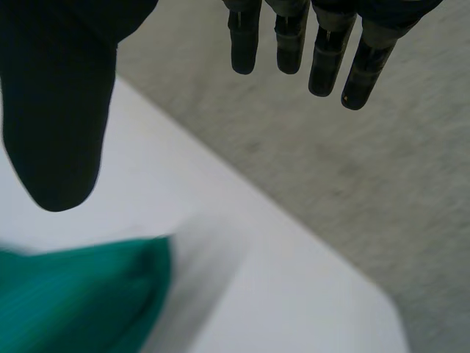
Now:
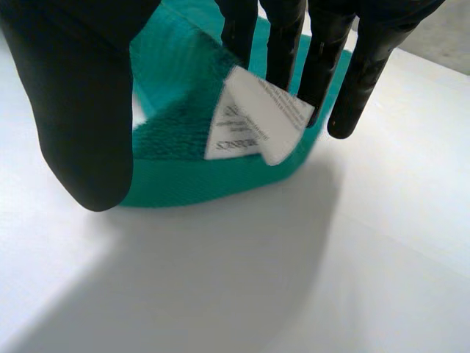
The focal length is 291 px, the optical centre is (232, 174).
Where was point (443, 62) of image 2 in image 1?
[337, 250]
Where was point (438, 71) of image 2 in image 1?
[329, 265]
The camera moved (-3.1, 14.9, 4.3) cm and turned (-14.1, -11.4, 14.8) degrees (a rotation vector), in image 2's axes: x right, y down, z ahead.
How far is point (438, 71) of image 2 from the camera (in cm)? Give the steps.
Same point in image 1: (329, 265)
Lens distortion: small
With the camera's turn undone = (329, 265) rotated by (14.1, 11.4, -14.8) degrees = (406, 159)
Parallax in y = 159 - 71 = 88 px
Pixels from centre = 159 - 174 = -15 px
Depth = (focal length · move down - pixels from centre · move ahead) / parallax = (291 · 14.9 - (-15) · 4.3) / 88 = (4335.9 - (-64.5)) / 88 = 4400.4 / 88 = 50.0 cm
